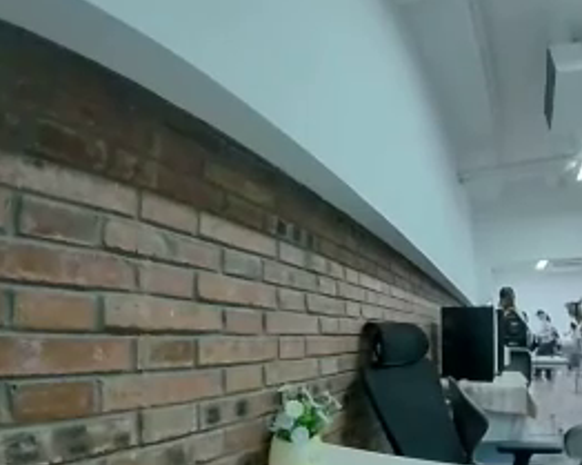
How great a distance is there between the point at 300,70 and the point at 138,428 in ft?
2.450

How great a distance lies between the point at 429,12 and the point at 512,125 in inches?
68.35

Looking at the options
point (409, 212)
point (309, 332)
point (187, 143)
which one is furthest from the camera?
point (409, 212)

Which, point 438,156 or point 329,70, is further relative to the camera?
point 438,156

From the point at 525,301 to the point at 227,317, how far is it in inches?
199.92

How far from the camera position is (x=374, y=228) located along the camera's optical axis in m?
1.156

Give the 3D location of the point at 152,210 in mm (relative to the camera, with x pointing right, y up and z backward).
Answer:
(-224, 41, -528)

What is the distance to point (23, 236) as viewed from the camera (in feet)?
1.162

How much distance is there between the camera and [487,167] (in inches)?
146.57

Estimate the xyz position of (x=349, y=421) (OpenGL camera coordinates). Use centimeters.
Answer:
(19.3, -59.8, -94.8)

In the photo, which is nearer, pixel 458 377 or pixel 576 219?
pixel 458 377

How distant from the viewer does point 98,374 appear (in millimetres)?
389

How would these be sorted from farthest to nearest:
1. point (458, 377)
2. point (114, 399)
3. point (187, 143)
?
point (458, 377) → point (187, 143) → point (114, 399)

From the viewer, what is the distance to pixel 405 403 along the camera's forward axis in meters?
0.961

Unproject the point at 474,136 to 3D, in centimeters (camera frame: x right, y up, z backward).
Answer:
(189.9, 106.0, -332.5)

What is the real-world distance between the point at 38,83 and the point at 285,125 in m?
0.404

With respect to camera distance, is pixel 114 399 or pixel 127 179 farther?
pixel 127 179

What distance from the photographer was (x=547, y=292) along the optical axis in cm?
407.4

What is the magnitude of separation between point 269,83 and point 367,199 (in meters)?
0.452

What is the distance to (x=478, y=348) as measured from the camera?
179.9cm

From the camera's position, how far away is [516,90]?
262.7 cm

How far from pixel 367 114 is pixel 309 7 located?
1.193 feet

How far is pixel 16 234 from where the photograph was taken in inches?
13.69
